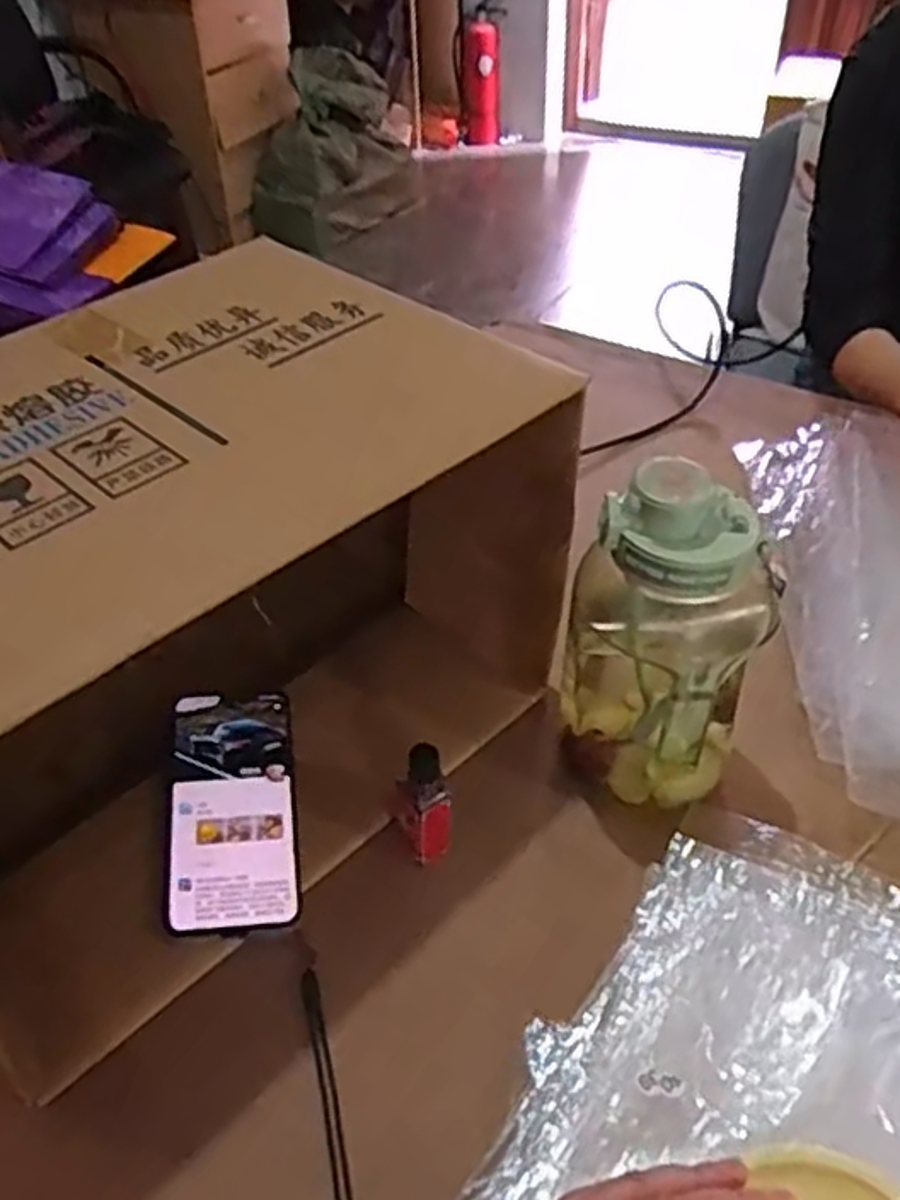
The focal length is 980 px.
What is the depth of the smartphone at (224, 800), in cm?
58.9
